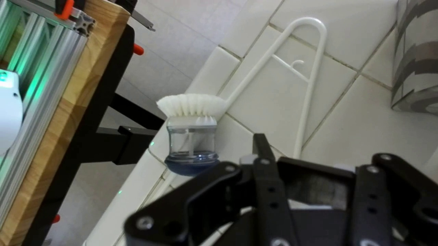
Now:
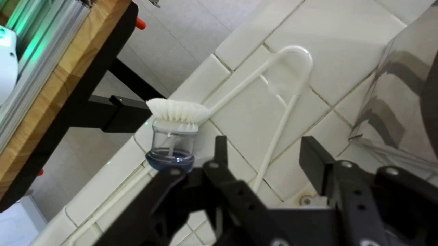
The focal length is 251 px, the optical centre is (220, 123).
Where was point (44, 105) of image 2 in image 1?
[52, 141]
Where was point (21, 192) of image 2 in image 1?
[38, 241]
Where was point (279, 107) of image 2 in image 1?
[300, 83]
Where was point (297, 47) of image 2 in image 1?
[306, 18]
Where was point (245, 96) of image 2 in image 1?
[261, 81]
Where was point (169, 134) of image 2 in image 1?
[187, 131]
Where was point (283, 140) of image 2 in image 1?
[312, 118]
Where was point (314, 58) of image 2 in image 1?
[327, 26]
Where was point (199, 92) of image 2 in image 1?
[211, 87]
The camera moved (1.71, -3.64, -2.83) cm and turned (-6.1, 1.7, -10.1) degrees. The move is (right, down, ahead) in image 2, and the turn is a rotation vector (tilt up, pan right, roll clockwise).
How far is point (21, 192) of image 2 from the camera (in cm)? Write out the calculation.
Match in image 1: (38, 241)
Lens distortion: small
With the camera's turn undone = (38, 241) rotated by (6.1, -1.7, 10.1) degrees = (18, 179)
Parallax in y = 179 - 192 = -13 px
Pixels from centre = 179 - 123 = 56 px
Depth = (focal length · move down - pixels from centre · move ahead) / parallax = (251 · (-3.64) - 56 · (-2.83)) / (-13) = (-913.64 - (-158.48)) / (-13) = -755.16 / (-13) = 58.1 cm
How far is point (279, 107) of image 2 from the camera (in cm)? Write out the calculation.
Match in image 1: (300, 83)
Lens distortion: small
With the camera's turn undone = (300, 83) rotated by (6.1, -1.7, 10.1) degrees = (302, 70)
Parallax in y = 70 - 107 = -37 px
Pixels from centre = 70 - 123 = -53 px
Depth = (focal length · move down - pixels from centre · move ahead) / parallax = (251 · (-3.64) - (-53) · (-2.83)) / (-37) = (-913.64 - 149.99) / (-37) = -1063.63 / (-37) = 28.7 cm
